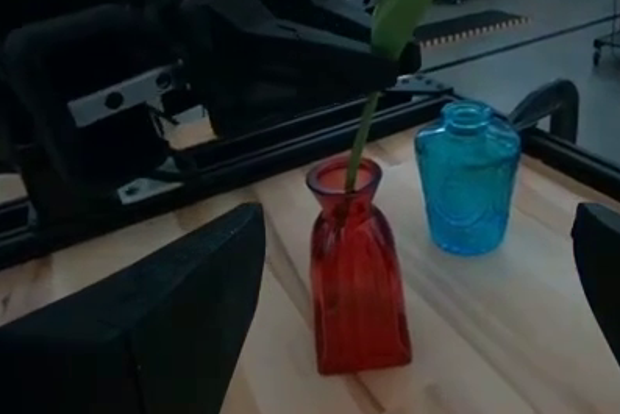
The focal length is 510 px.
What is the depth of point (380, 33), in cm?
18.1
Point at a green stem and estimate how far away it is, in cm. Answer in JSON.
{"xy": [352, 178], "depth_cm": 23.5}
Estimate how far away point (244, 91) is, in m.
0.199
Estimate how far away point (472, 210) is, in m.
0.332
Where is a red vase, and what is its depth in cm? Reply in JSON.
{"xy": [359, 311], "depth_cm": 25.9}
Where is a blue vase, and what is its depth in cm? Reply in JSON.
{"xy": [470, 144], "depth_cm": 32.0}
